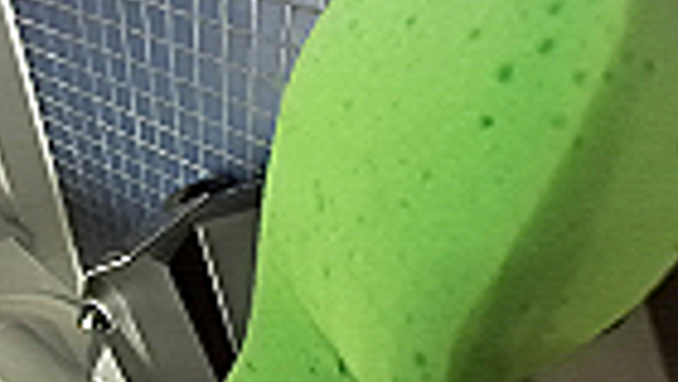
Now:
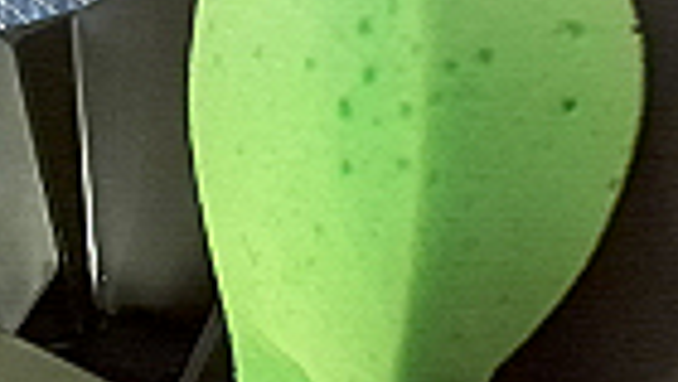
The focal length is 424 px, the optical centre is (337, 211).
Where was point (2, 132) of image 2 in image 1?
[166, 322]
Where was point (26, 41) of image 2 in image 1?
[176, 262]
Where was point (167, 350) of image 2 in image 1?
out of view
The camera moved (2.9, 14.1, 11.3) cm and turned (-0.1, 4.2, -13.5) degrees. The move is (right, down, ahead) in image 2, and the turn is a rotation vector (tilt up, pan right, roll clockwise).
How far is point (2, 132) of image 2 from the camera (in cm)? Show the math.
Match in image 1: (166, 322)
Lens distortion: small
With the camera's turn undone = (166, 322) rotated by (0.1, -4.2, 13.5) degrees = (107, 277)
Disparity in y = 277 - 132 = 145 px
Pixels from centre = 277 - 211 = 66 px
Depth = (focal length * move down - pixels from centre * move ahead) / disparity = (424 * 14.1 - 66 * 11.3) / 145 = (5978.4 - 745.8) / 145 = 5232.6 / 145 = 36.1 cm
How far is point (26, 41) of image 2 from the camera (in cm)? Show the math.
Match in image 1: (176, 262)
Lens distortion: small
With the camera's turn undone = (176, 262) rotated by (0.1, -4.2, 13.5) degrees = (132, 219)
Disparity in y = 219 - 41 = 178 px
Pixels from centre = 219 - 211 = 8 px
Depth = (focal length * move down - pixels from centre * move ahead) / disparity = (424 * 14.1 - 8 * 11.3) / 178 = (5978.4 - 90.4) / 178 = 5888 / 178 = 33.1 cm
